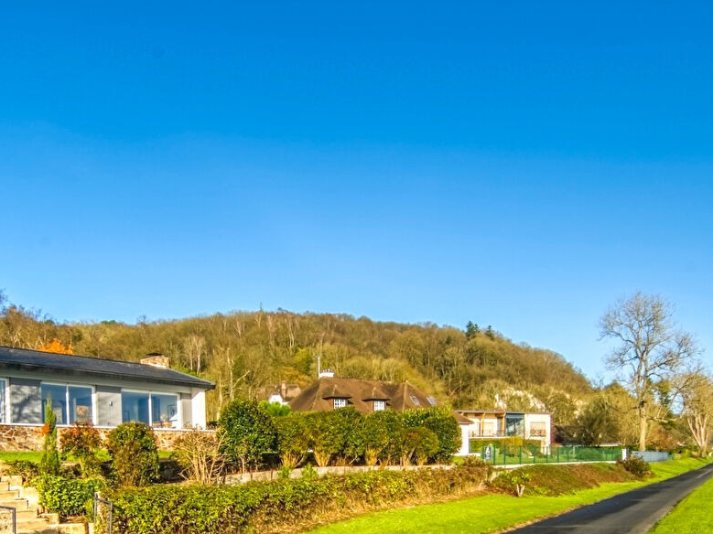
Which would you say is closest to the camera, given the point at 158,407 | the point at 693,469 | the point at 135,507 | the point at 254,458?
the point at 135,507

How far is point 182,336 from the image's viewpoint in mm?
72541

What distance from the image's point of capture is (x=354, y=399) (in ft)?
170

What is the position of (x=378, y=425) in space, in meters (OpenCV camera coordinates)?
(0.89, 6.55, 27.48)

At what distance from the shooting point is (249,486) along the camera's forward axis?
13.9m

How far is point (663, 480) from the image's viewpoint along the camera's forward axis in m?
43.2

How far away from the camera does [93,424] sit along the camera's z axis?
25714mm

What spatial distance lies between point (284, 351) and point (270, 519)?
204ft

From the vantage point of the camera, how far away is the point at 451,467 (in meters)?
24.4

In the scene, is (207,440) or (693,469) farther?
(693,469)

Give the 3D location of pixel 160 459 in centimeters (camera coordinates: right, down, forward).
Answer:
(-539, 536, 1845)

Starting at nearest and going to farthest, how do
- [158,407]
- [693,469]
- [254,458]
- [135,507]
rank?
1. [135,507]
2. [254,458]
3. [158,407]
4. [693,469]

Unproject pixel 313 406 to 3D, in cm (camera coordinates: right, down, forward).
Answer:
(-320, 1054, 5027)

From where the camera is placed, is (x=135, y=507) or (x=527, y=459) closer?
(x=135, y=507)

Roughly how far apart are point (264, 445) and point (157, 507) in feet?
37.6

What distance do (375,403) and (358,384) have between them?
219 centimetres

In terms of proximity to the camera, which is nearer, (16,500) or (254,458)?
(16,500)

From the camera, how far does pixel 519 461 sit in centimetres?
3793

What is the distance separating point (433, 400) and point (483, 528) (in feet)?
142

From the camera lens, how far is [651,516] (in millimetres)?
21493

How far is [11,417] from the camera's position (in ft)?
76.2

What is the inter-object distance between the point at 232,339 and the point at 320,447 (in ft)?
164

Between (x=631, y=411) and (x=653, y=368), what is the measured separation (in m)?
9.63
